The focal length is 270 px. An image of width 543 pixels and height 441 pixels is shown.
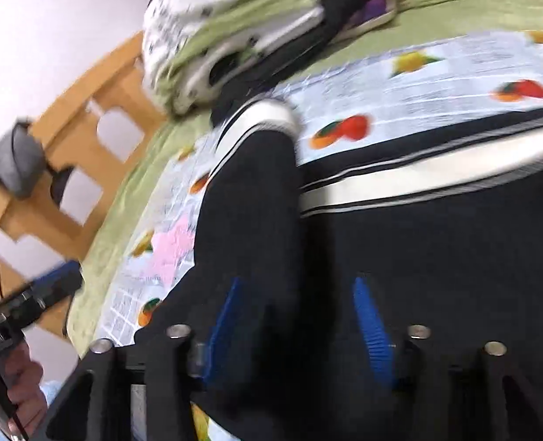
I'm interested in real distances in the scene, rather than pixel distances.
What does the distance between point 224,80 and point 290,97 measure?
26.2cm

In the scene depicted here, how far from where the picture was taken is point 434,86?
26.8cm

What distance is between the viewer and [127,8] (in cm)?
91.7

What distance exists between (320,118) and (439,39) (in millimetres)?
286

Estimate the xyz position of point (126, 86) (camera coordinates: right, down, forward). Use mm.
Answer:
(-530, -463, 779)

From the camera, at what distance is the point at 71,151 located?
650 millimetres

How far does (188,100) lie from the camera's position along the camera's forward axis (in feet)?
2.34

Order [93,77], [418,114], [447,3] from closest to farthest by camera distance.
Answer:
1. [418,114]
2. [447,3]
3. [93,77]

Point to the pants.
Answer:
(447, 241)

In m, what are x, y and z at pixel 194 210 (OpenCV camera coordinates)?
(-0.124, -0.015, 0.426)

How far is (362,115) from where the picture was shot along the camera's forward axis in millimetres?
311

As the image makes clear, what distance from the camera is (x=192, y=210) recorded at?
0.43m

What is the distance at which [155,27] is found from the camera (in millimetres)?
566

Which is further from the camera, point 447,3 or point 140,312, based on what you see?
point 447,3

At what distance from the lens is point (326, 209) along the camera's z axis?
24.1 centimetres

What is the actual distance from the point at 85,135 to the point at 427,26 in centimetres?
96.8

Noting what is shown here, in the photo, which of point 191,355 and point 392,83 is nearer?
point 191,355

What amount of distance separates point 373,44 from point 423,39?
11.5 centimetres
